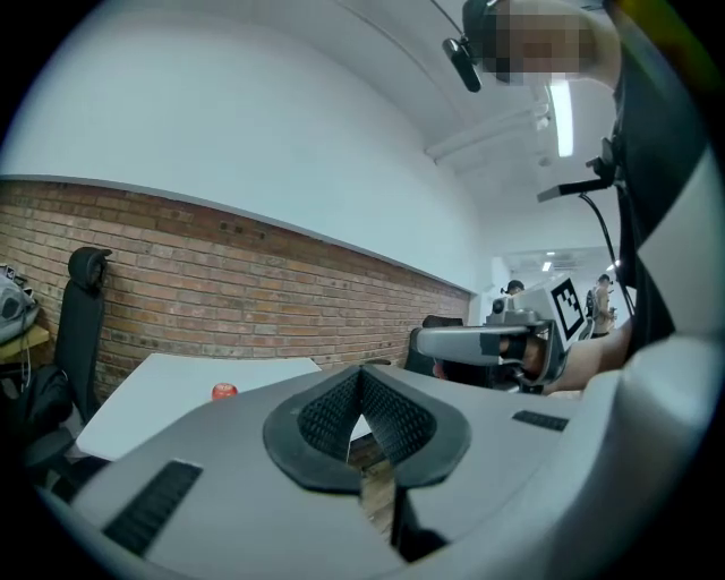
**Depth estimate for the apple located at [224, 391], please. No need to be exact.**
Approximately 35 cm.

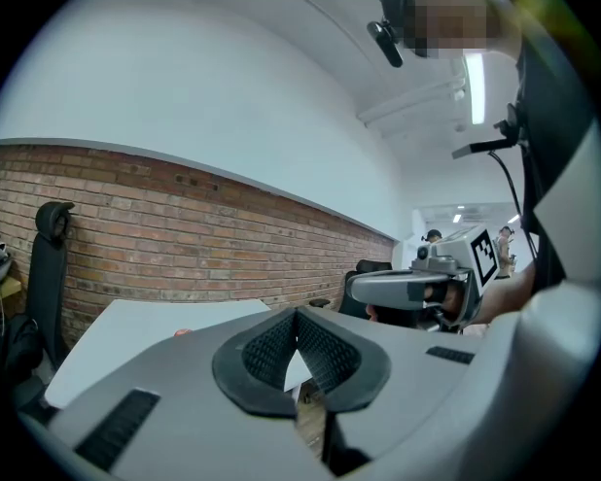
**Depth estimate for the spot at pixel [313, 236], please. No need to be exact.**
Approximately 116 cm.

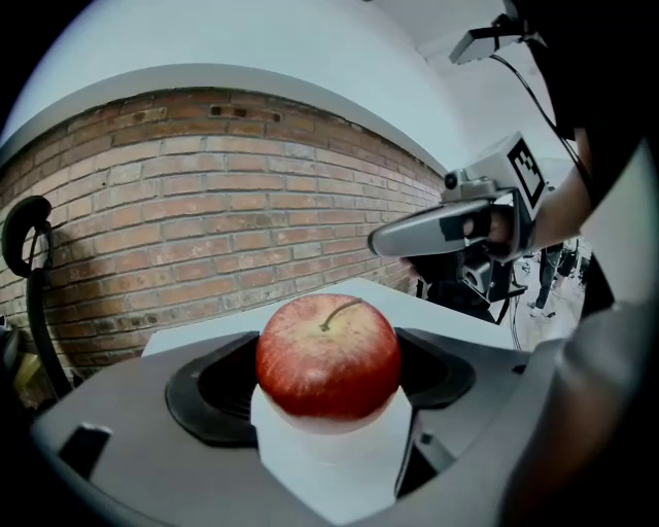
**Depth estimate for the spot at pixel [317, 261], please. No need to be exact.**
Approximately 57 cm.

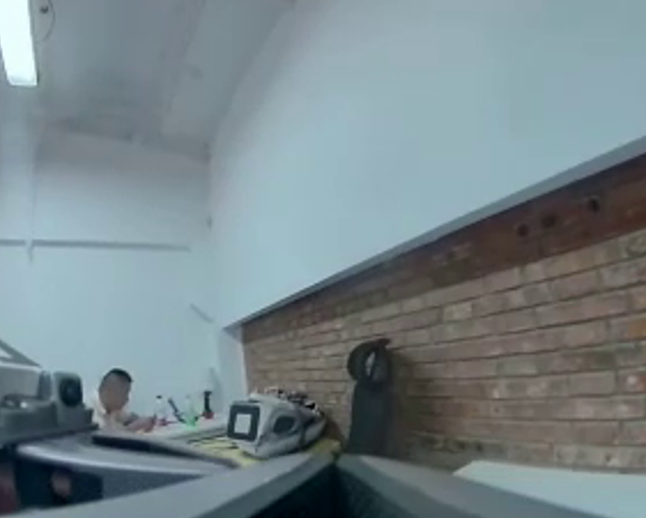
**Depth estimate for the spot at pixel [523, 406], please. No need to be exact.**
Approximately 76 cm.

